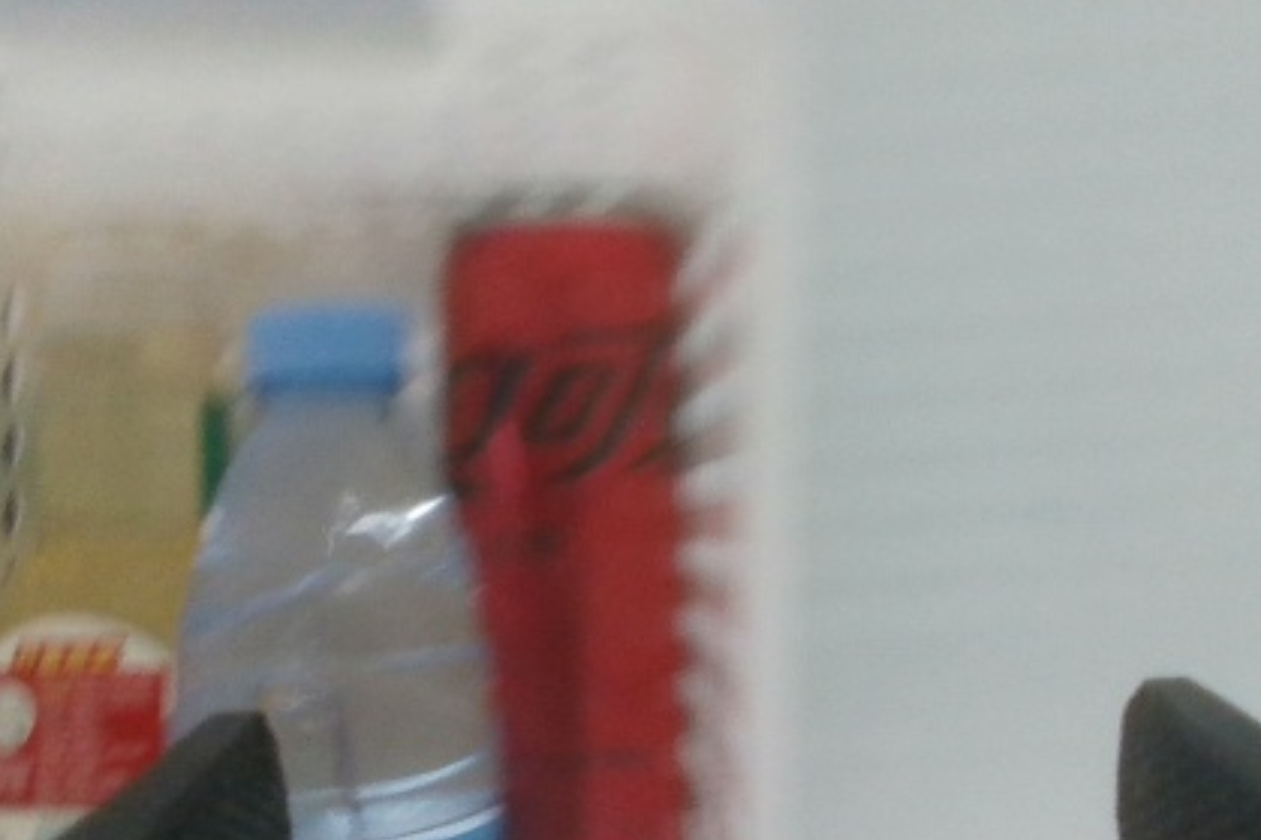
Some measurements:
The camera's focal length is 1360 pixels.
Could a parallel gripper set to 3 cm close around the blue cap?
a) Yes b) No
a)
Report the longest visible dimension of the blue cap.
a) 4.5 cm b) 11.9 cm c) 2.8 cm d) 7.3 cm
c)
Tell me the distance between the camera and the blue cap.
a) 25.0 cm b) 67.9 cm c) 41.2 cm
a)
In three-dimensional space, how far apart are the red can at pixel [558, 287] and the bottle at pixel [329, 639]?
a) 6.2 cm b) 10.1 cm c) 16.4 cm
b)
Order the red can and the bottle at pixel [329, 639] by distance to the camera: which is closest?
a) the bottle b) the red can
a)
